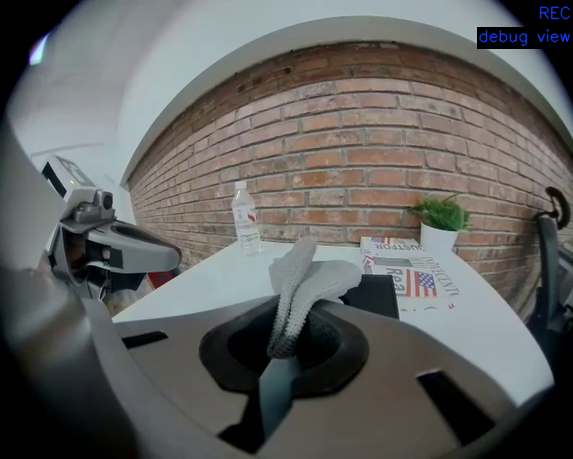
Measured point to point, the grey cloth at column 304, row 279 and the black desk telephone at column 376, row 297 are 7.9 centimetres apart.
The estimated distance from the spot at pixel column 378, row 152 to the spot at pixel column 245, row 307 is 45.2 centimetres.
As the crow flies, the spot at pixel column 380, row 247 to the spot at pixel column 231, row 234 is 57.9 centimetres.
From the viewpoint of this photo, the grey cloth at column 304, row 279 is 9.8 centimetres away.
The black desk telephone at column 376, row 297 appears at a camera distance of 10.9 centimetres.
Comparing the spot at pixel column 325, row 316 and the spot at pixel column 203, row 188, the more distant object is the spot at pixel column 203, row 188.
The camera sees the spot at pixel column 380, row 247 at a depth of 31.9 centimetres.
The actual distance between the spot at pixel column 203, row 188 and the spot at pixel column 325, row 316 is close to 71.8 centimetres.
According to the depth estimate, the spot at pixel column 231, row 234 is 59.4 centimetres from the camera.
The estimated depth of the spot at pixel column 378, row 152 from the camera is 31.0 centimetres.
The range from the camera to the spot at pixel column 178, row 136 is 56.3 centimetres.
